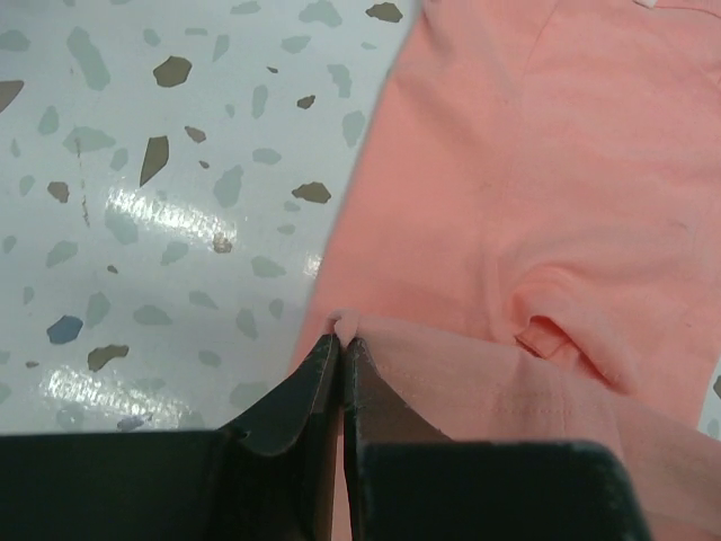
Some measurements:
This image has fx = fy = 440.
Measured from the camera, point (678, 251) sits behind point (160, 104) by 4 cm.
Point (72, 29) sits 21 cm from the camera.
Point (656, 73) sits deeper in the scene than point (241, 377), by 4 cm.
